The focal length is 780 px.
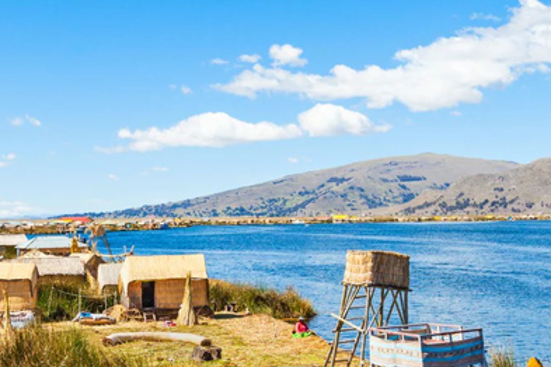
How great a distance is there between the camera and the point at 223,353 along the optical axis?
2612cm

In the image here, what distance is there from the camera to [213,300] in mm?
38855

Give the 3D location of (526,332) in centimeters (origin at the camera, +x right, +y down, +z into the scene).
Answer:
(1145, 686, 3626)

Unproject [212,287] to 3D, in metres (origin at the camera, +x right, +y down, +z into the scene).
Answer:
(-3.29, 5.44, 40.34)

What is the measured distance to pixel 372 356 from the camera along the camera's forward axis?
15967 mm

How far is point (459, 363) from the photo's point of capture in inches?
613

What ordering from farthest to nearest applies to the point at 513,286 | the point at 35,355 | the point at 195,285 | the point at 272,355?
the point at 513,286, the point at 195,285, the point at 272,355, the point at 35,355

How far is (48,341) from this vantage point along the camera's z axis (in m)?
17.6

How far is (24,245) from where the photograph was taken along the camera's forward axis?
61761 mm

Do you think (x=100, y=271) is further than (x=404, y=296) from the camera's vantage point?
Yes

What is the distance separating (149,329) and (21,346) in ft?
47.7

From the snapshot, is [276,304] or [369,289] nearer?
[369,289]

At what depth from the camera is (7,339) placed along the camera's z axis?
17.7m

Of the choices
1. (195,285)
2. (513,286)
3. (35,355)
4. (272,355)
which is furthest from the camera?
(513,286)

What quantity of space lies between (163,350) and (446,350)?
13433mm

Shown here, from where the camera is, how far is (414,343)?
50.0 feet

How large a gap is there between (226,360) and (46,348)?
8192 mm

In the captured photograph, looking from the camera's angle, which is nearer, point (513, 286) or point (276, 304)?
point (276, 304)

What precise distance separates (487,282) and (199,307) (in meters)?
32.0

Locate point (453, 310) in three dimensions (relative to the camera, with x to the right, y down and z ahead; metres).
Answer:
(10.10, 7.25, 44.90)

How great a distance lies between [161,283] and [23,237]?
132 ft

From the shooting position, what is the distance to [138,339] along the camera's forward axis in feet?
94.5

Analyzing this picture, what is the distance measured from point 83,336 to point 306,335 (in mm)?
12452
